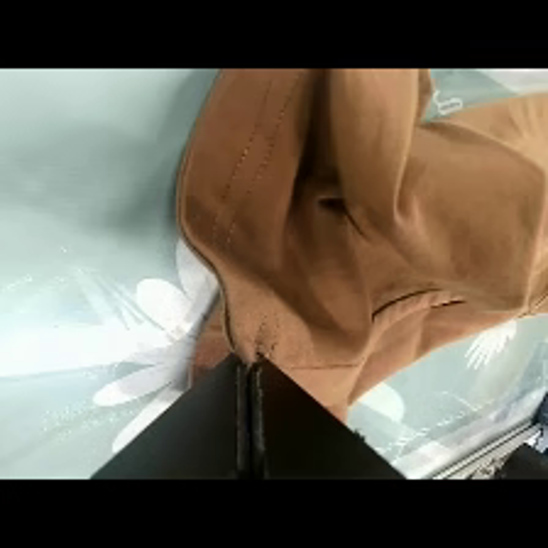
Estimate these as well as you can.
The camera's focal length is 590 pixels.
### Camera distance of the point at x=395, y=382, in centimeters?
About 37 centimeters

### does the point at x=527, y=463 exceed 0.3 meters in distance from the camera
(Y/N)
Y

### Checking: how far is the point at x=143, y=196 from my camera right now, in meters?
About 0.18 meters

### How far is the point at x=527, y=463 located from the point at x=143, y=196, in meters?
About 0.67 meters

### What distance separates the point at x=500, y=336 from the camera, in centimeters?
About 48 centimeters

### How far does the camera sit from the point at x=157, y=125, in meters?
About 0.17 meters

